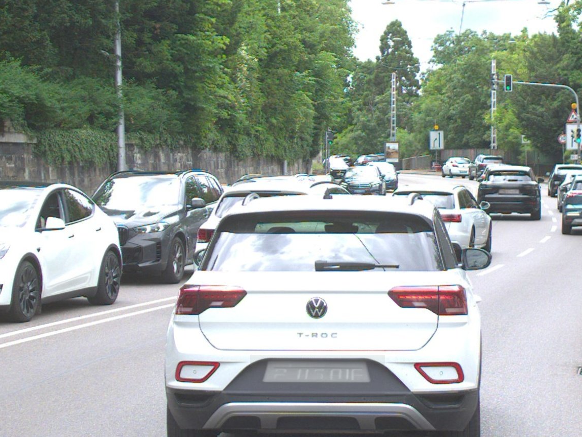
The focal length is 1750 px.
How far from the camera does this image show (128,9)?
44.5 metres

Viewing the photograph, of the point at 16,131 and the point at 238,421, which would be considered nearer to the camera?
the point at 238,421

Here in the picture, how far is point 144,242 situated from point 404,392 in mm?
18041

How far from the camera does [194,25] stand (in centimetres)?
5266

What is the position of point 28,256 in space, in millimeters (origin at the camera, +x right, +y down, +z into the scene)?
(-2955, 428, 19769)

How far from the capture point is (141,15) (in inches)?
1764

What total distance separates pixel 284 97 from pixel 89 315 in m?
44.9

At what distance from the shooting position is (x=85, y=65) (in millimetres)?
41557

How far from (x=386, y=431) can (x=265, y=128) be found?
2149 inches

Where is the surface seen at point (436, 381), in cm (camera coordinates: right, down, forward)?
(73, 81, 874)

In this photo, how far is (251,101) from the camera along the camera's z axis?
5741 cm

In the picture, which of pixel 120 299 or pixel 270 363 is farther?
pixel 120 299

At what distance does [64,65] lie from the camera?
134 ft

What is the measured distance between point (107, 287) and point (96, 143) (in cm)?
1962

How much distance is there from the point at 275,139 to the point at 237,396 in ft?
186

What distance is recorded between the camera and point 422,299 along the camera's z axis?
8824mm

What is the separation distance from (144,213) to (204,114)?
24.4 meters

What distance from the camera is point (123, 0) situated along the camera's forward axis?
43.0 metres

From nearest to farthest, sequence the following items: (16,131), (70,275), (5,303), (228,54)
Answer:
(5,303), (70,275), (16,131), (228,54)

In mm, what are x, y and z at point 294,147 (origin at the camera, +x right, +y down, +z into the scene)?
(130, -2833, 70376)

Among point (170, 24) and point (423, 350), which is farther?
point (170, 24)

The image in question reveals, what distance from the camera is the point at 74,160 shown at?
40.4m

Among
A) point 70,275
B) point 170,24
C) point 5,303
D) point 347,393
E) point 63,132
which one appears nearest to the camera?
point 347,393
